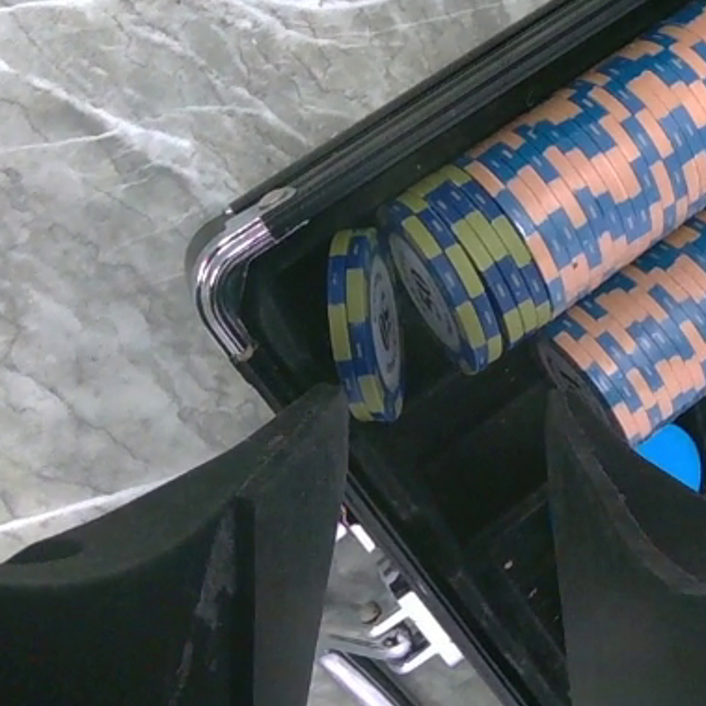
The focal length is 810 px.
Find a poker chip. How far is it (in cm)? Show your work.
Position in the image: (362, 297)
Edge pixels: (352, 229), (375, 419)
Size in the image = sqrt((375 - 352)^2 + (419 - 229)^2) = 191 px
Actual size ≈ 3.7 cm
Depth = focal length * actual size / size in the image = 810 * 3.7 / 191 = 15.7 cm
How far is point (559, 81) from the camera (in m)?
0.171
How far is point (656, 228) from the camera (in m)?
0.167
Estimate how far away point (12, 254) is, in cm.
16.1
